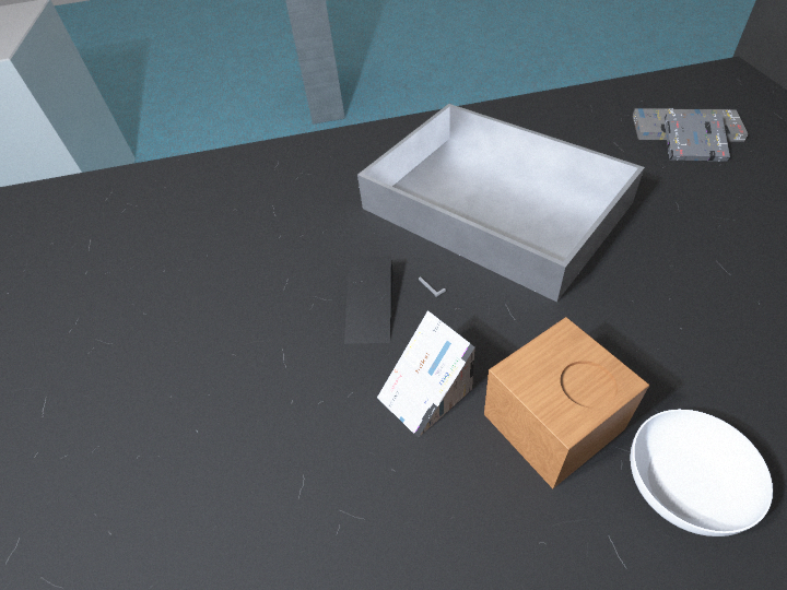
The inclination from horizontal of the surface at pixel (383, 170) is 90°.
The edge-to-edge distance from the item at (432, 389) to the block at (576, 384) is 1 in.
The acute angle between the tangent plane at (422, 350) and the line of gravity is 46°.
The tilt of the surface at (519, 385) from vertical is 90°.
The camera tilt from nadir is 41°.
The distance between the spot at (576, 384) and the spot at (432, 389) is 5 in.
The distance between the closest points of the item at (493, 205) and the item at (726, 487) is 6 in.
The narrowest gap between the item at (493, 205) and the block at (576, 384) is 3 in.
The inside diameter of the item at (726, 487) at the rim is 4 in.
